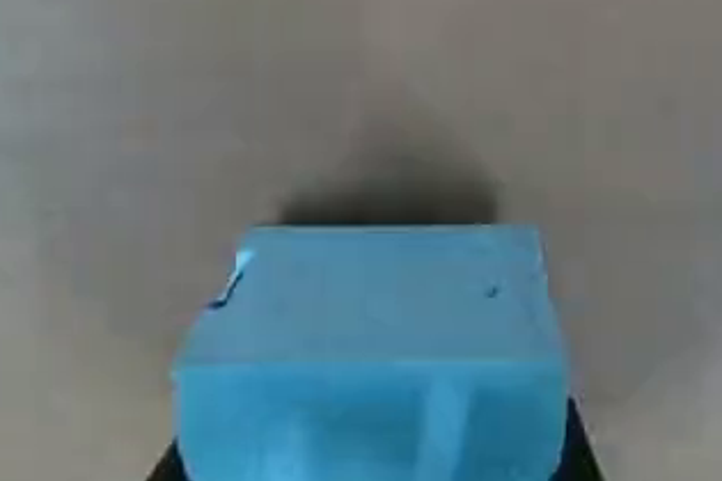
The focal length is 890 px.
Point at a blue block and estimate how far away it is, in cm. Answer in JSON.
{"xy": [374, 390], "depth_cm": 12.6}
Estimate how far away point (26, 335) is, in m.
0.195
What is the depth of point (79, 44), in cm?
18.1
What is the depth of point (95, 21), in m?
0.180
